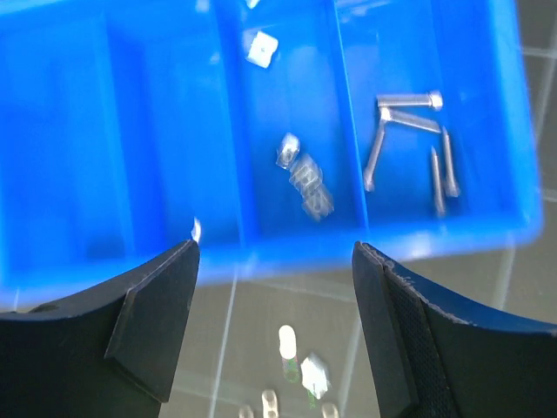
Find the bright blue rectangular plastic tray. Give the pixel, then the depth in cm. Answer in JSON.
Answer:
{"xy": [78, 131], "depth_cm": 30.2}

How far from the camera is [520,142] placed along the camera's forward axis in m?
0.19

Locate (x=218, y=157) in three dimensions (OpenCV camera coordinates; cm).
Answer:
(-5.2, -4.3, 28.8)

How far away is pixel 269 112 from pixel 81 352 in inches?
9.56

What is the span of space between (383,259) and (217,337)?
22.4 centimetres

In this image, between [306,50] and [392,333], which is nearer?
[392,333]

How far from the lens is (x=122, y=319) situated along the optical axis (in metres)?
0.08

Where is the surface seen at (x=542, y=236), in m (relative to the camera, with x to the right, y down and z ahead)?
(0.205, 0.022, 0.263)

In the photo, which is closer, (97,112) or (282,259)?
(282,259)

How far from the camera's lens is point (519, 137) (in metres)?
0.19

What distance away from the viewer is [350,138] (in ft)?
0.79

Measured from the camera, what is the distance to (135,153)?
0.26 m

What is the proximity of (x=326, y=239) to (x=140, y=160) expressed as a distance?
0.16 m

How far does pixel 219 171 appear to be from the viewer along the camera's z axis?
0.946 feet

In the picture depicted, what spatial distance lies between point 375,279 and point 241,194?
145mm

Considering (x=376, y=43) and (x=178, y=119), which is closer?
(x=376, y=43)

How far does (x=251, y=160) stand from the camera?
284mm

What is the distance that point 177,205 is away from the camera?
0.962 ft
